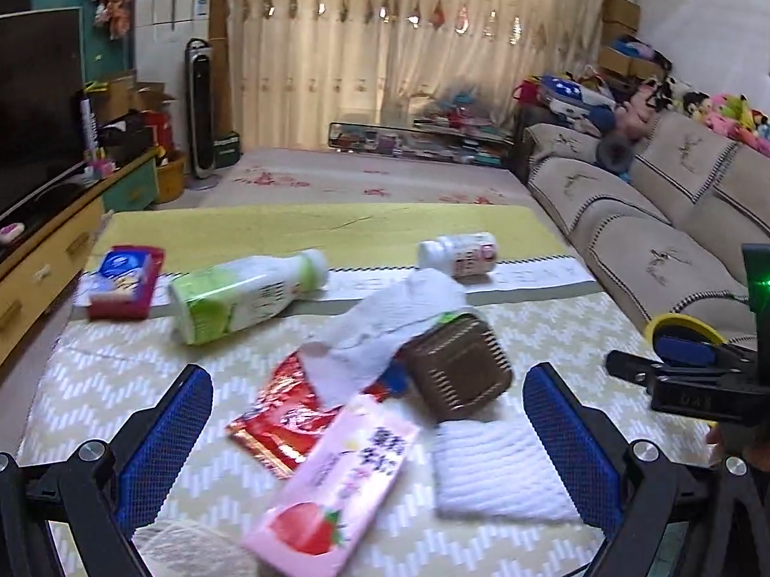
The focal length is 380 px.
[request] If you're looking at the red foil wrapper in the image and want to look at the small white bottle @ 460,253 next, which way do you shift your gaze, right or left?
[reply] right
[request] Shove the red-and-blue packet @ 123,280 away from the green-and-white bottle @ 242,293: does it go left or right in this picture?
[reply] left
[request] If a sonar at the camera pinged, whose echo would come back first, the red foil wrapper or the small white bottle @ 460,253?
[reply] the red foil wrapper
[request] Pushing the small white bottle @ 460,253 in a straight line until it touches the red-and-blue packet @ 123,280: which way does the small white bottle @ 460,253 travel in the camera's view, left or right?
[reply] left
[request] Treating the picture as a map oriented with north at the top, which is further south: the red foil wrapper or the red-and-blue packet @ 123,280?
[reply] the red foil wrapper
